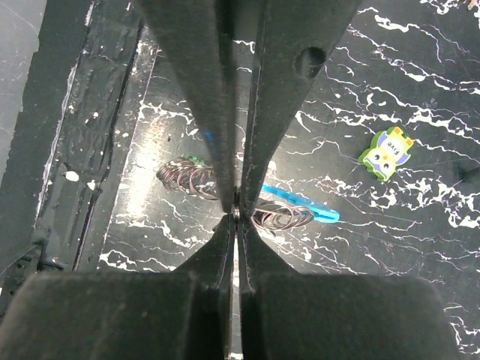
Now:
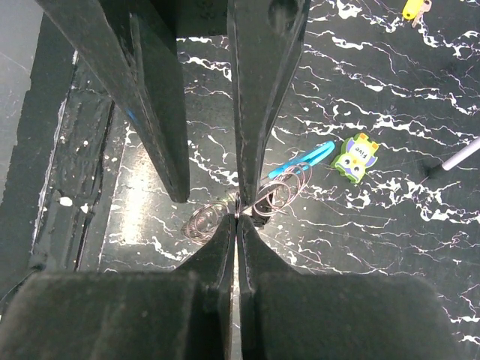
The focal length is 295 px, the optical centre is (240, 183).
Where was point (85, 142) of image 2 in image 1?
[95, 114]
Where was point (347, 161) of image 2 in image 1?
[377, 157]
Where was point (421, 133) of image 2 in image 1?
[461, 132]
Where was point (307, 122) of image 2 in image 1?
[338, 110]
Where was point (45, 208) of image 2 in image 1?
[50, 182]
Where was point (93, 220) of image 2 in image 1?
[100, 197]
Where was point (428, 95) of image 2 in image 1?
[474, 90]
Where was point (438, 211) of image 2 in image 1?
[468, 217]
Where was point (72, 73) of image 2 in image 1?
[84, 35]
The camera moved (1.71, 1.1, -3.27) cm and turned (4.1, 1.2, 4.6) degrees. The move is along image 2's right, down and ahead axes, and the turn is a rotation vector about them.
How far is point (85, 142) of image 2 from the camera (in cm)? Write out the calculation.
In image 1: (95, 114)
Lens distortion: small
With the camera's turn undone = (95, 114) rotated by (-4.1, -1.2, -4.6) degrees = (85, 147)
Shift in y = 147 - 142 = 5 px, too small to triangulate
Depth ≈ 43.3 cm
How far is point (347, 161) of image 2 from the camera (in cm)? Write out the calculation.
In image 1: (377, 157)
Lens distortion: small
With the camera's turn undone = (377, 157) rotated by (-4.1, -1.2, -4.6) degrees = (367, 168)
Shift in x = 367 - 347 = 20 px
Pixels from centre = 367 - 240 = 127 px
Depth = (focal length * move right - pixels from centre * move ahead) / shift = (295 * 1.71 - 127 * (-3.27)) / 20 = (504.45 - (-415.29)) / 20 = 919.74 / 20 = 46.0 cm
